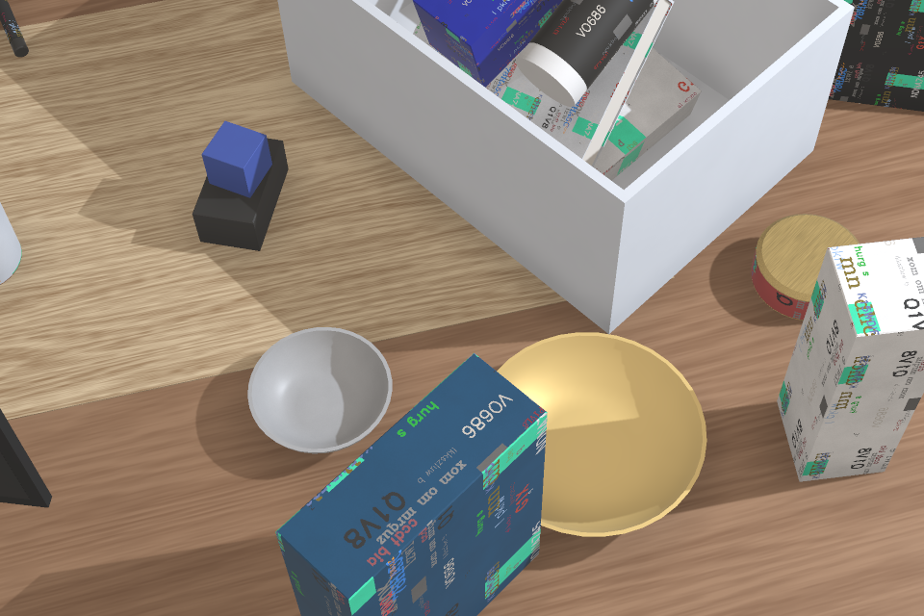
<question>How much distance separates the camera from the can at [794, 260]?
A) 1131 mm B) 2224 mm C) 575 mm</question>
<answer>A) 1131 mm</answer>
<question>How much distance separates the camera from the bowl at [320, 390]?
A) 331 mm B) 606 mm C) 180 mm D) 1111 mm</question>
<answer>D) 1111 mm</answer>
<question>How much distance separates the camera from the spot at pixel [21, 411]?
A) 2243 mm B) 1578 mm C) 1110 mm</question>
<answer>C) 1110 mm</answer>
